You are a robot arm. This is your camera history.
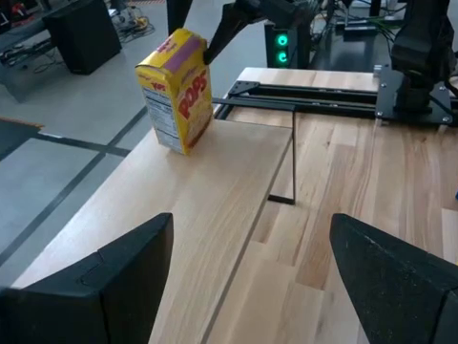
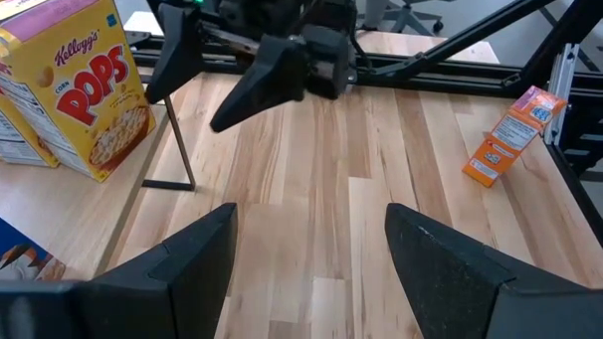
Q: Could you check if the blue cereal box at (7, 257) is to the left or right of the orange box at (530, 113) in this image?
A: left
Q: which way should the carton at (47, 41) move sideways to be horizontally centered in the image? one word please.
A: right
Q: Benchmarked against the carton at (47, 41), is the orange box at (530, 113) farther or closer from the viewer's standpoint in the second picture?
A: farther
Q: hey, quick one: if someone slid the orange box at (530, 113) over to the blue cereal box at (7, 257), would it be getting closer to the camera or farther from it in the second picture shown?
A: closer
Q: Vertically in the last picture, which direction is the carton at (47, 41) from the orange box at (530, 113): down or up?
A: up
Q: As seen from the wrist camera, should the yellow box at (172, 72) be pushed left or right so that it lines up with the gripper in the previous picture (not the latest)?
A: right
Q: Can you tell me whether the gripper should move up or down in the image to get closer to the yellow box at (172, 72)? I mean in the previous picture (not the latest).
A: up
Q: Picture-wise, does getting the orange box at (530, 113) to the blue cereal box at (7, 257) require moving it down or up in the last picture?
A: down
